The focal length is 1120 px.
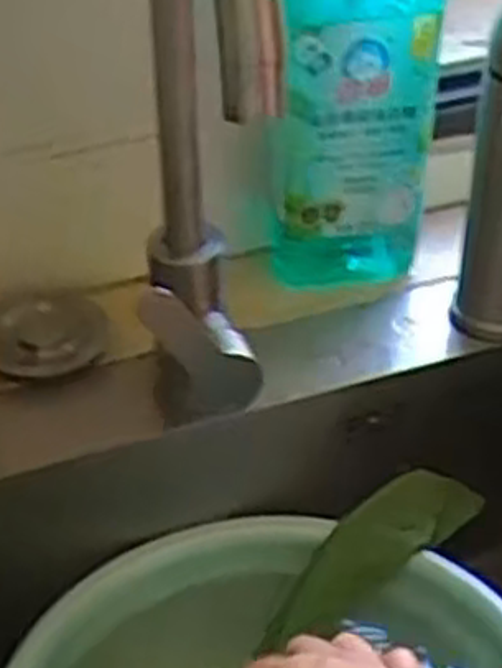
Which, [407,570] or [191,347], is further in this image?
[407,570]

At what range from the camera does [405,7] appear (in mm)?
689

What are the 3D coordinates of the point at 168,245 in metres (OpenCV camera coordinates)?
(-0.045, -0.047, 0.625)

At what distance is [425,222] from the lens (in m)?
0.816

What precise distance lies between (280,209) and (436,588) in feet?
0.856

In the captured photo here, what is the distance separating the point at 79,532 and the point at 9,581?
63 mm

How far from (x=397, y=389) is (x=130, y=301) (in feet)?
0.625

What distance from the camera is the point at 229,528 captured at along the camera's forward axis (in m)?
0.711

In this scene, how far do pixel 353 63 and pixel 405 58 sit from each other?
0.035 metres

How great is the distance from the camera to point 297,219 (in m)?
0.742

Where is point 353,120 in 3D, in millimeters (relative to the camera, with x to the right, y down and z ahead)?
(61, -126, 697)

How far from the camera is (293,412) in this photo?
0.687 metres

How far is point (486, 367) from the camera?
0.726m

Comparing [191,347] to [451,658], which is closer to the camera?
[191,347]

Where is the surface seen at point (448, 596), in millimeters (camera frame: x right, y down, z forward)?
(124, 164, 692)

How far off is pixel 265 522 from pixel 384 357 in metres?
0.130

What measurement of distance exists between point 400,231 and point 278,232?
8.0 cm

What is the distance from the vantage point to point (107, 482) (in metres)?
0.708

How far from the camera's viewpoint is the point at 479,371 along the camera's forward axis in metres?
0.726

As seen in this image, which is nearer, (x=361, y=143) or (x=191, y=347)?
(x=191, y=347)

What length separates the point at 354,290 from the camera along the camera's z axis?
788mm
